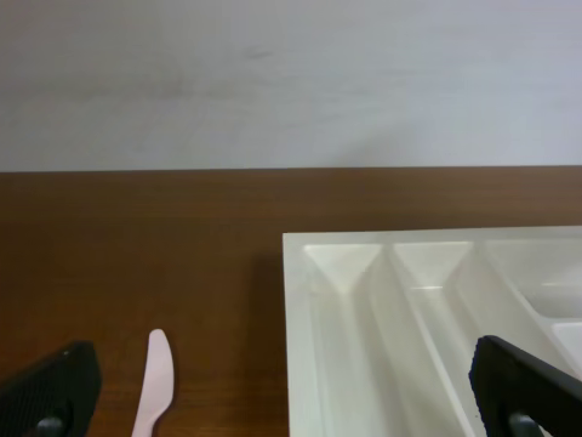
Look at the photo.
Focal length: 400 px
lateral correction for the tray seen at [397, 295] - Right
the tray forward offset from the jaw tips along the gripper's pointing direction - 185 mm
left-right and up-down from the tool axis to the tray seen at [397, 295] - 87 mm to the right, 121 mm down
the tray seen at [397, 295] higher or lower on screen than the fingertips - Higher
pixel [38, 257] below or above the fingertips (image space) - Above
